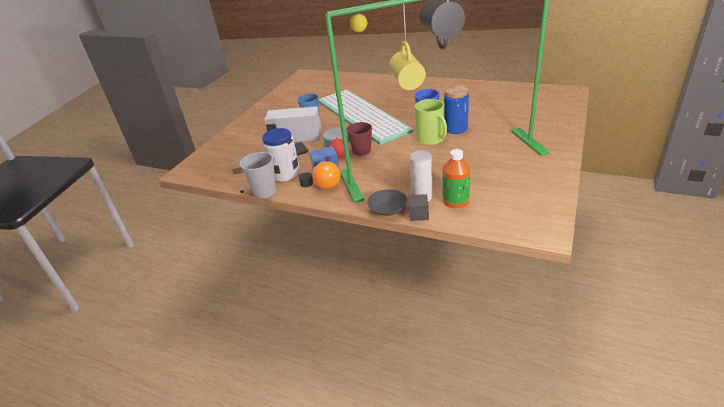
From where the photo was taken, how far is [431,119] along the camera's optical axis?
56.66 inches

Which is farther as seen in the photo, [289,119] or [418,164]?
[289,119]

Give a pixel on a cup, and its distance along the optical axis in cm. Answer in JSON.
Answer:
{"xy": [359, 140], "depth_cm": 143.8}

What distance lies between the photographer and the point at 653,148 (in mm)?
2134

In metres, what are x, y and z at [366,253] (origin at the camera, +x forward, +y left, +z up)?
(2.009, -0.019, -0.211)

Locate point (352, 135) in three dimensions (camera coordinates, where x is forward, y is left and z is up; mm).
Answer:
(1430, 28, 203)

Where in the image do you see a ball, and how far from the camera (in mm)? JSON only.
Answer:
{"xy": [358, 23], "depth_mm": 1082}

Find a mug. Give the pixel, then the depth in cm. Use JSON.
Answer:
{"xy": [442, 19], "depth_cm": 114.9}

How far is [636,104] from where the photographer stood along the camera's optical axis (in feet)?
6.742

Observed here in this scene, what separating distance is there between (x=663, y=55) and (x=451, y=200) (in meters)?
1.332

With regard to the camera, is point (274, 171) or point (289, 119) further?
point (289, 119)

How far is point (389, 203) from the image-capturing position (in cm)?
125.8

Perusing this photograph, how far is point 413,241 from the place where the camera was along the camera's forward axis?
204.0cm

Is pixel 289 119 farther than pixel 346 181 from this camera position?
Yes

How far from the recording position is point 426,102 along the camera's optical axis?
1.495m

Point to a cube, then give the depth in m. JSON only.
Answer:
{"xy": [418, 207], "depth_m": 1.173}

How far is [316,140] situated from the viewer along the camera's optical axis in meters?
1.585

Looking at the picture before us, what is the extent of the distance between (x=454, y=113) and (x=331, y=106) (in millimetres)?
487

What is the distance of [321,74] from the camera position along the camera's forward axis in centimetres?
205.7

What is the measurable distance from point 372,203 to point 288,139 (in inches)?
12.08

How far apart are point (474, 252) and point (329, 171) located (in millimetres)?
893
